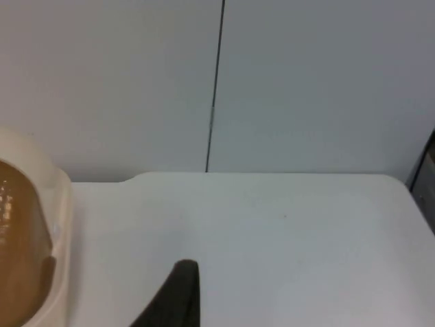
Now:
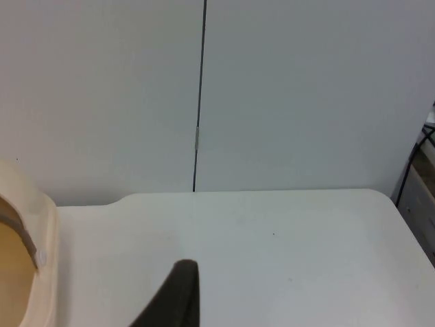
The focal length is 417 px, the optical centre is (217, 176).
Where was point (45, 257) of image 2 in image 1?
[59, 231]
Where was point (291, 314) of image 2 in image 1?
[298, 297]
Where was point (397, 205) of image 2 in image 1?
[410, 193]
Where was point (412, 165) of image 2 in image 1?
[428, 154]
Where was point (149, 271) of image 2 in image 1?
[159, 249]
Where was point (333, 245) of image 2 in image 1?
[344, 231]
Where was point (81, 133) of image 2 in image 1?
[96, 110]
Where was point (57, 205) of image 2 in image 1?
[72, 180]
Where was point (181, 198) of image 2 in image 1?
[193, 178]
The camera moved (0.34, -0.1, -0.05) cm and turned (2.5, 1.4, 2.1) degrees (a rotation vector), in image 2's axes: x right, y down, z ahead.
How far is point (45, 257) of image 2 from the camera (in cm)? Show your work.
In image 1: (59, 231)
Lens distortion: small
Without the rotation = (59, 231) rotated by (-2.5, -1.4, -2.1) degrees = (49, 256)
Shift in x = 49 - 45 = 4 px, too small to triangulate
Depth ~ 45.4 cm
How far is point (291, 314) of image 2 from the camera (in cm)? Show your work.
In image 1: (298, 297)
Lens distortion: small
Without the rotation = (298, 297) rotated by (-2.5, -1.4, -2.1) degrees = (293, 313)
Shift in x = 293 - 291 = 2 px, too small to triangulate
Depth ~ 58.1 cm
